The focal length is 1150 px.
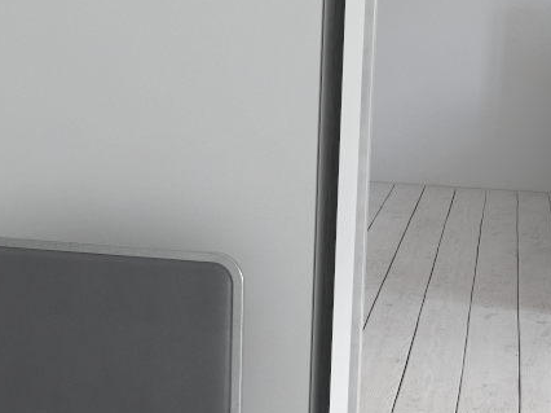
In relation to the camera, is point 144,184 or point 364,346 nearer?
point 144,184

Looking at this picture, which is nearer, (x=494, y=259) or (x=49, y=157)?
(x=49, y=157)

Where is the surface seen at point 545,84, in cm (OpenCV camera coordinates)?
(150, -67, 637)

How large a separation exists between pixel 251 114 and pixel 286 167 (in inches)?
3.5

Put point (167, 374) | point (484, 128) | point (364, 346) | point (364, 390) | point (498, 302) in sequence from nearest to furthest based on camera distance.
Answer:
point (167, 374) → point (364, 390) → point (364, 346) → point (498, 302) → point (484, 128)

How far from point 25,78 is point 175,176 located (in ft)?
0.85

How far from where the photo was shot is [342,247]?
169cm

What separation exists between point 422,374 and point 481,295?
957mm

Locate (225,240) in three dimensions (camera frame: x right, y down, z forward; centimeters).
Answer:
(-7, 5, 165)

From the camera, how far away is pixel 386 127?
6.60 meters

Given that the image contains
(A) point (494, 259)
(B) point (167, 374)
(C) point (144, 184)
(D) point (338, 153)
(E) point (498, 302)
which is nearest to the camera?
(B) point (167, 374)

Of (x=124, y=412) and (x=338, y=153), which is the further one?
(x=338, y=153)

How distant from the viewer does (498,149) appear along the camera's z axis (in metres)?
6.49

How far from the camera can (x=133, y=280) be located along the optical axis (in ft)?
5.09

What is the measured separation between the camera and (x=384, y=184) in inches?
259

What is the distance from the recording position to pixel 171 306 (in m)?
1.54

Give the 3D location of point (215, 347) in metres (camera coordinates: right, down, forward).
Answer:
(-0.08, 0.19, 1.53)

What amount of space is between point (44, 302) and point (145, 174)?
0.77ft

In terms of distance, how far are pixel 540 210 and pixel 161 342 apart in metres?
4.66

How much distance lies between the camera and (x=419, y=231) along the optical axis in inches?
213

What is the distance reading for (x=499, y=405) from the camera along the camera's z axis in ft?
10.5

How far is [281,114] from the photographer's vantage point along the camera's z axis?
62.8 inches

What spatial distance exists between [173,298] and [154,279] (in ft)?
0.12
